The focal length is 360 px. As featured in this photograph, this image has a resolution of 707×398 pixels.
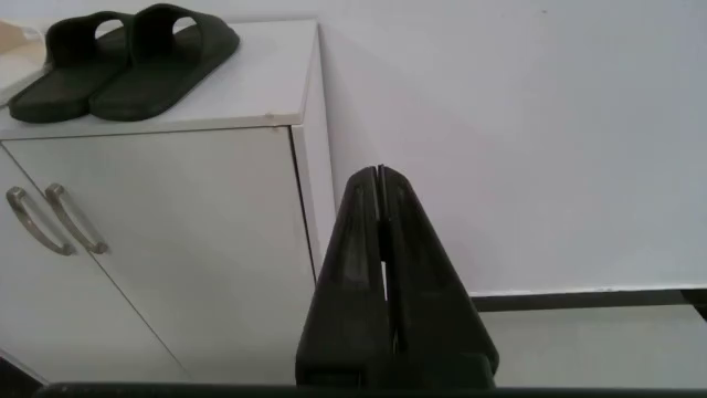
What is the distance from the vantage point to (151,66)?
0.434m

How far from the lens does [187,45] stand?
1.546 feet

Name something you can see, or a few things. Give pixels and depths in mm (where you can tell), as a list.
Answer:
- black slippers (122, 55): 460 mm
- white cabinet (210, 243)

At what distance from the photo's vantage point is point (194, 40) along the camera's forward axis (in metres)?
0.481
